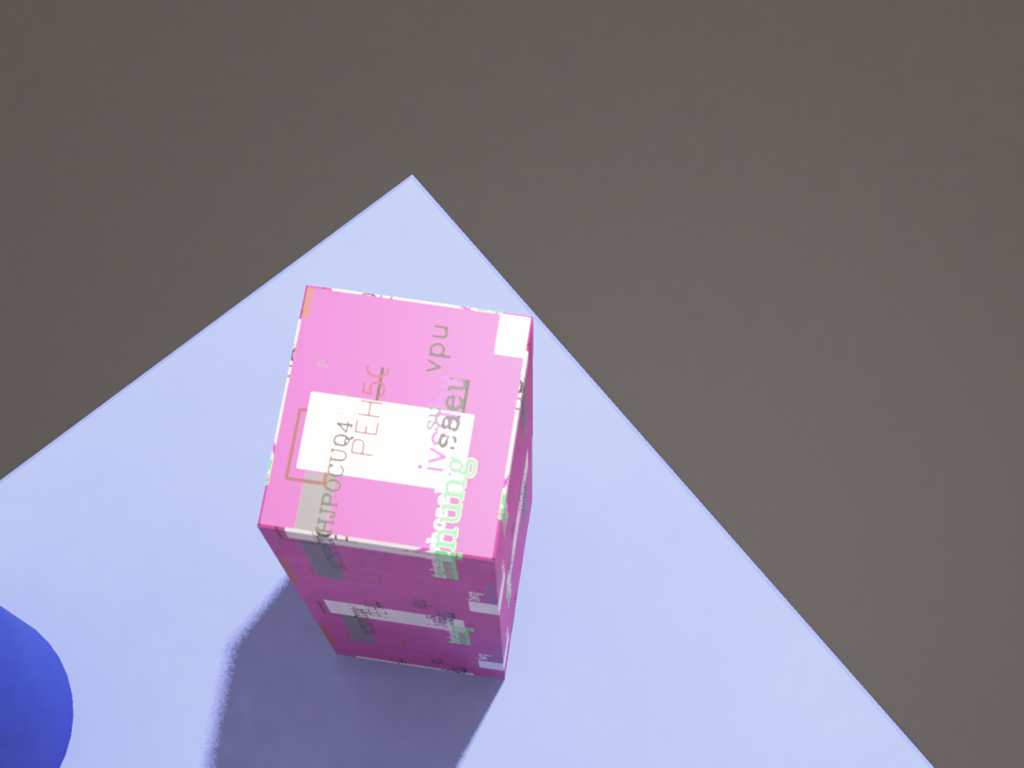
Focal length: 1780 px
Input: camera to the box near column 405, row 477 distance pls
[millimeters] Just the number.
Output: 506
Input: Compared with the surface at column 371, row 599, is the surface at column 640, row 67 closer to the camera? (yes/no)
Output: no
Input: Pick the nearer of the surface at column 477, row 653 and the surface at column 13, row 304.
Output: surface at column 477, row 653
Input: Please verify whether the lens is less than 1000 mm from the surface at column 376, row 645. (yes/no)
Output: yes
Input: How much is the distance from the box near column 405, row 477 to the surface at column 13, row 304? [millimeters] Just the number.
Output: 1097
